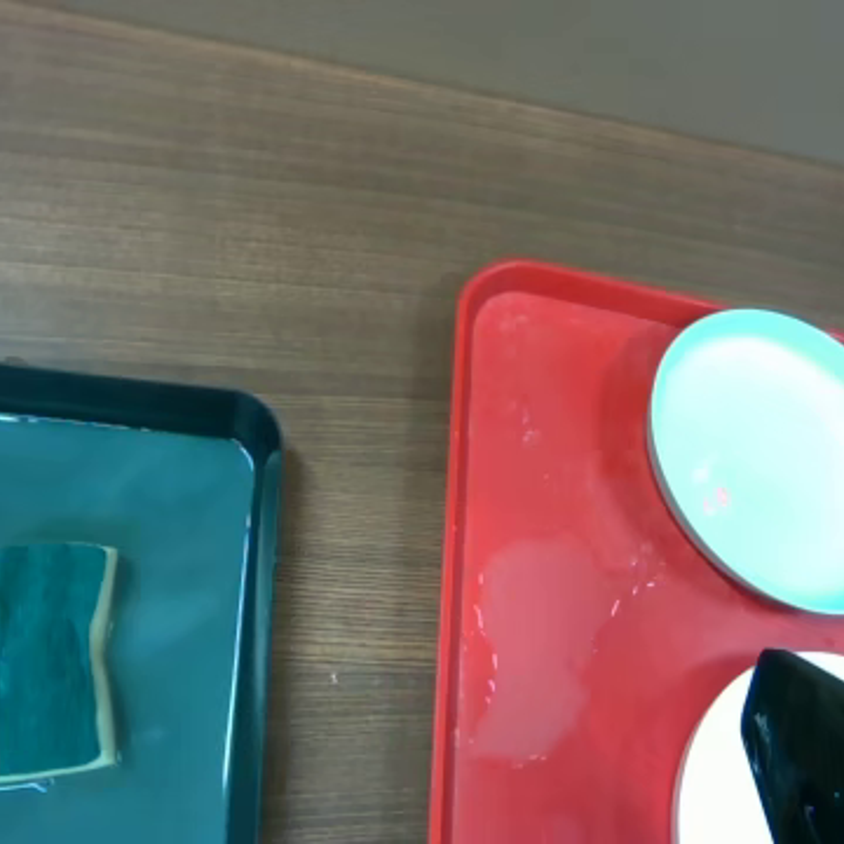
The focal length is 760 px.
Q1. Does dragging the green-topped sponge rightward take it away from the middle of the image?
Options: no | yes
A1. no

Q2. Which way should the gripper move sideways to back away from the green-topped sponge, left or right, from the camera's view?
Options: left | right
A2. right

